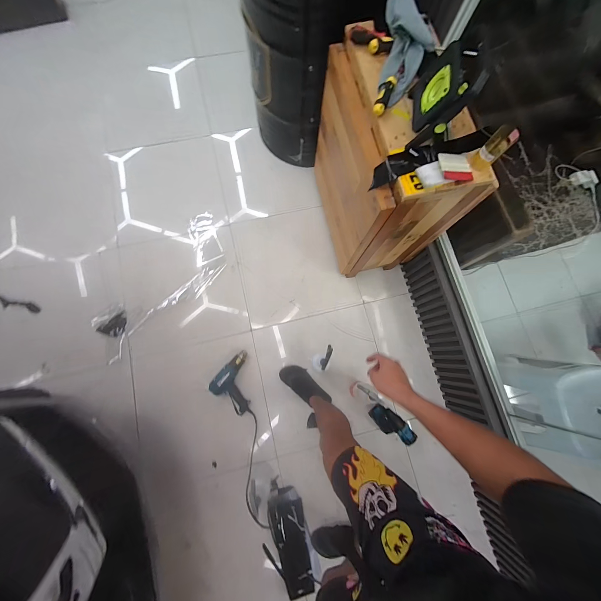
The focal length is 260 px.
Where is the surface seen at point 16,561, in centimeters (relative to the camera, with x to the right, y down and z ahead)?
(-73.9, 68.0, 67.1)

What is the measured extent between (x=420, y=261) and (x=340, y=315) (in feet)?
1.565

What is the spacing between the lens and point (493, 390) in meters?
1.012

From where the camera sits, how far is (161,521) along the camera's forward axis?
1.129 m

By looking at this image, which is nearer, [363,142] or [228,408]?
[363,142]

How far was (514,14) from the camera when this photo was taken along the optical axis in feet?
2.876

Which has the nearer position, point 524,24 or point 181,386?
point 524,24

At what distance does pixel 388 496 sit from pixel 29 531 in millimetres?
954

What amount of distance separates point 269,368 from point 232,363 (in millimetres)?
183

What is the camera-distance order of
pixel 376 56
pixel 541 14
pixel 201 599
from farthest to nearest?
pixel 201 599 → pixel 541 14 → pixel 376 56

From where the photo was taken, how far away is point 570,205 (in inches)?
47.32

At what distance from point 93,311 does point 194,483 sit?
0.991m

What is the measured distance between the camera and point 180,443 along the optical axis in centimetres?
122.4

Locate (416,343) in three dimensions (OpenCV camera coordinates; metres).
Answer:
(0.629, 0.231, 1.394)

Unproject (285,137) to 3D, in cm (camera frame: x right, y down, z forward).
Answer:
(-8.2, -88.9, 140.9)

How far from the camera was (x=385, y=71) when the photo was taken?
759 mm

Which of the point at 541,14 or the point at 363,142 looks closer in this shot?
the point at 363,142

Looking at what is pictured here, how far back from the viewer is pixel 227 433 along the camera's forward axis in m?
1.226

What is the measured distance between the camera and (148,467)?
118.0cm

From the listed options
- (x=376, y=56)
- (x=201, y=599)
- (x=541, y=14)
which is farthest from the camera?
(x=201, y=599)

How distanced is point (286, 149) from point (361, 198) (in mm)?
889

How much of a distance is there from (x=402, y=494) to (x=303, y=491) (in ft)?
2.707

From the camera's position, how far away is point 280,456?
1209 mm
